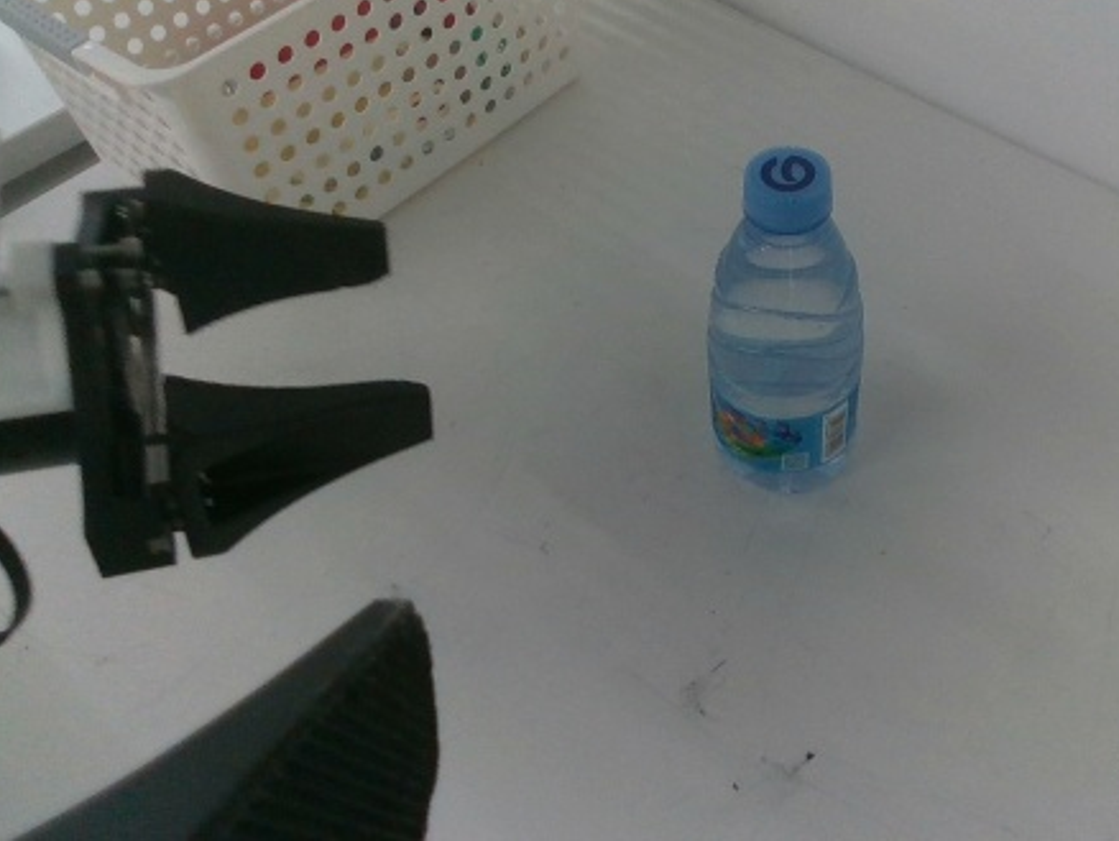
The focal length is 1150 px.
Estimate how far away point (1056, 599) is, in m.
0.491
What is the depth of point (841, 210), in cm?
64.6
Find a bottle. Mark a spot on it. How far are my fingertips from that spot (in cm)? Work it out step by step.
Where the fingertips would meet: pixel (788, 688), depth ≈ 11.9 cm
Bottle: pixel (788, 313), depth ≈ 43.4 cm
Forward = object depth - fingertip depth = 43.4 - 11.9 = 31.5 cm
Right of the fingertips ≈ 1.8 cm
Down from the fingertips ≈ -5.7 cm
Distance = √(forward² + right² + down²) = √(31.5² + 1.8² + (-5.7)²) = 32.1 cm
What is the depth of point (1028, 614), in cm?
48.7
